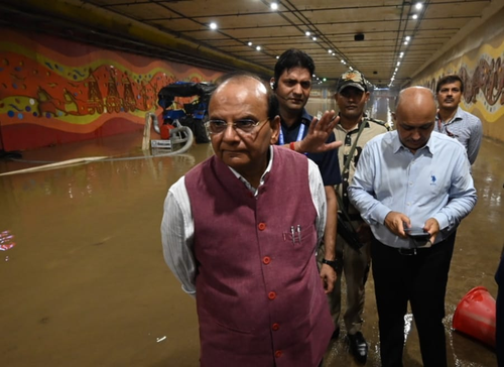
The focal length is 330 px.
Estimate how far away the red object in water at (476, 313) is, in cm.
211.5
